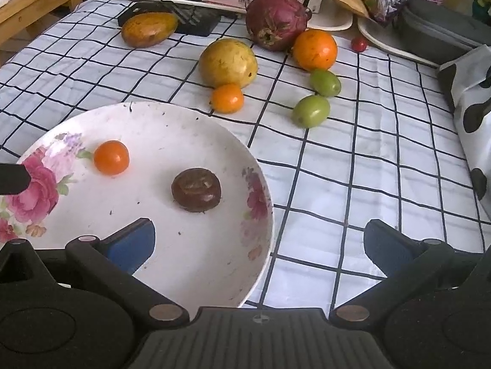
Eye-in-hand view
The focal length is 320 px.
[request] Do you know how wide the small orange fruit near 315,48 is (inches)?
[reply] 2.1 inches.
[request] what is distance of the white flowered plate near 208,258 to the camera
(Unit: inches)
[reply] 7.9 inches.
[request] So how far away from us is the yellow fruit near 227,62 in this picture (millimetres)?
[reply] 299 millimetres.
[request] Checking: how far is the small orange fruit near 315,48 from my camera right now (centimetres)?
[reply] 34.3 centimetres.
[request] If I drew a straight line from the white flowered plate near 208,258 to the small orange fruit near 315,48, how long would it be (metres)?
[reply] 0.251 metres.
